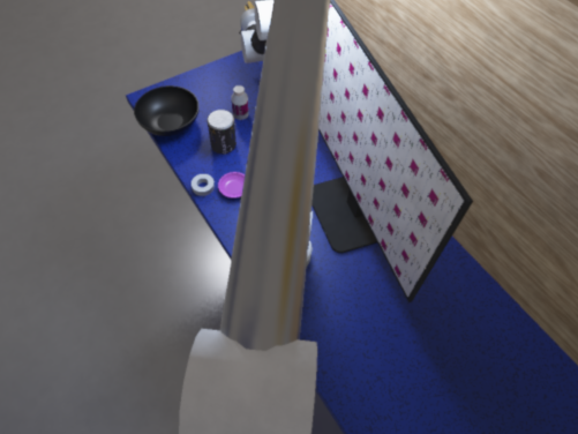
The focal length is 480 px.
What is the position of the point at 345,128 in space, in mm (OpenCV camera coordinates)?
(132, -207, 1117)

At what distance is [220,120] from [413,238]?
635 millimetres

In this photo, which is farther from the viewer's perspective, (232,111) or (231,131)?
(232,111)

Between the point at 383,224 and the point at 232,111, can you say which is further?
the point at 232,111

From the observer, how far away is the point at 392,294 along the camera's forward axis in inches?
45.17

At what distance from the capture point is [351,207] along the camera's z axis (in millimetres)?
1255

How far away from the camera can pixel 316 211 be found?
125.9cm

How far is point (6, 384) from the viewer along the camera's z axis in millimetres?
1769

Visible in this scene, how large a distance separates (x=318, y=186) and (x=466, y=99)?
0.43 metres

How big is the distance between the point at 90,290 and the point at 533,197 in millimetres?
1676

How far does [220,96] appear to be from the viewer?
149.9 cm

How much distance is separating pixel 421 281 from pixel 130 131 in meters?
1.96

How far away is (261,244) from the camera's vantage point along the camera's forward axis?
40.3 centimetres

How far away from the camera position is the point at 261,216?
414 millimetres

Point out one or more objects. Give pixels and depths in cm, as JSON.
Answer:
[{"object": "bottle", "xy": [239, 103], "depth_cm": 138.9}, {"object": "bowl", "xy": [166, 110], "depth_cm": 145.2}, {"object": "monitor", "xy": [381, 166], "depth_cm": 98.5}]

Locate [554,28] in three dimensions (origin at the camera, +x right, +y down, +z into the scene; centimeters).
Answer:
(51.3, -36.5, 92.3)

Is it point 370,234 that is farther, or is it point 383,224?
point 370,234

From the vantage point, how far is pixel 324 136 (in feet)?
4.18
